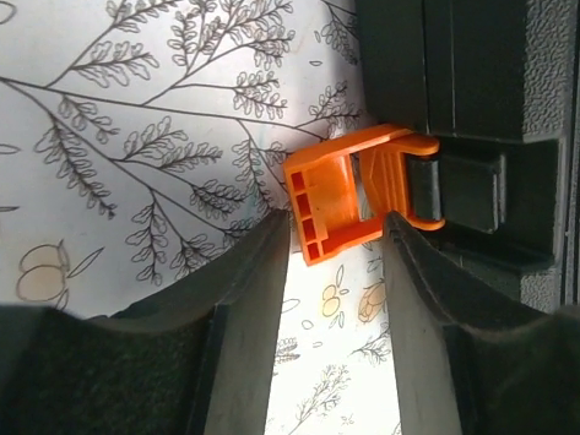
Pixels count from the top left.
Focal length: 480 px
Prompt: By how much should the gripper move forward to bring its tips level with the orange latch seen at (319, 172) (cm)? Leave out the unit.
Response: 1.1

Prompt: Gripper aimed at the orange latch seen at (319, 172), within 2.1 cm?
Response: yes

